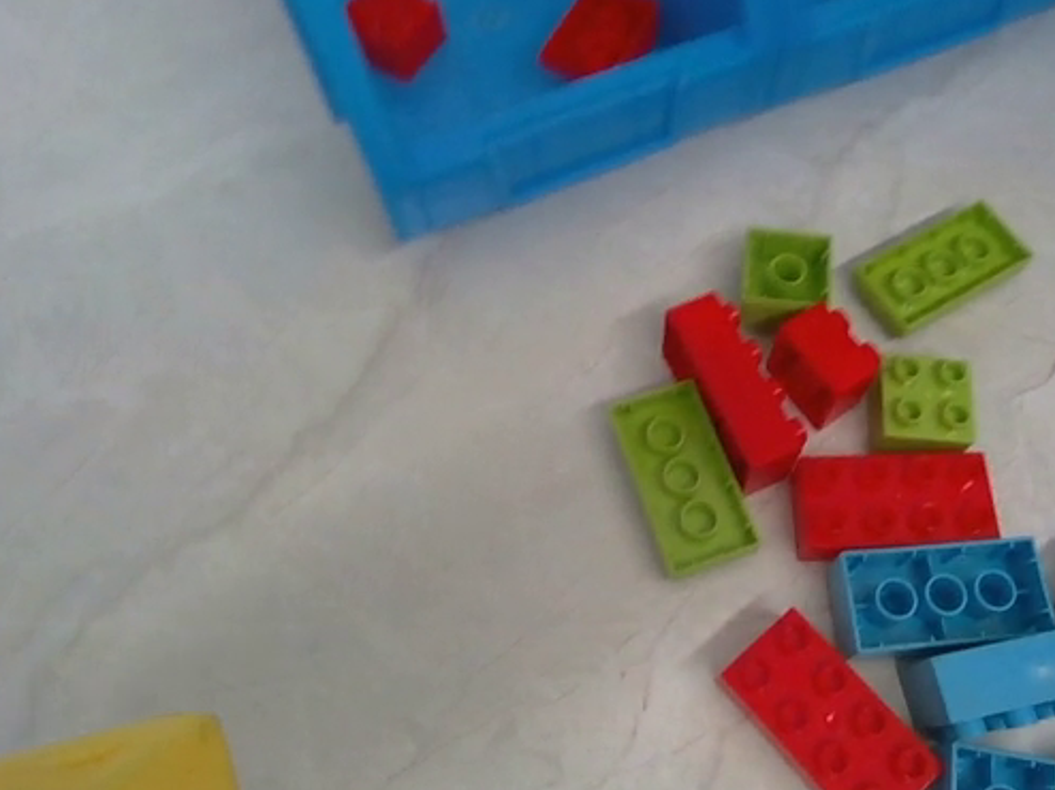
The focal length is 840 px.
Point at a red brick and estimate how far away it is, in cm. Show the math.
Pixel: (831, 720)
Edge pixels: (792, 760), (872, 689)
Apparent span = √((872 − 792)² + (760 − 689)²) = 107 px
True span ≈ 3.2 cm
Depth = focal length × true span ÷ apparent span = 840 × 3.2 ÷ 107 = 25.1 cm
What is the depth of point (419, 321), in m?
0.316
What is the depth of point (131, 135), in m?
0.345
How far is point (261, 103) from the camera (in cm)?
35.3
